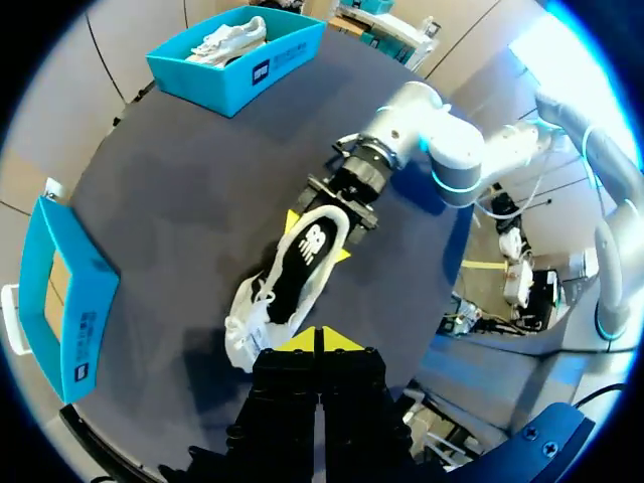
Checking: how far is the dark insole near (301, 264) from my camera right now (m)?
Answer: 0.325 m.
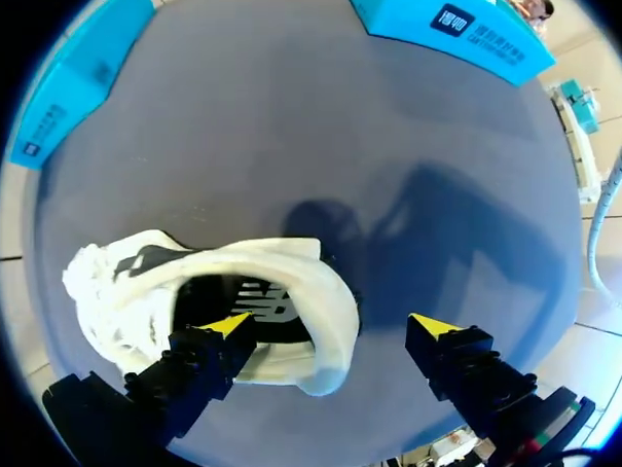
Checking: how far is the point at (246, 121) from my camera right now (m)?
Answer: 0.183 m.
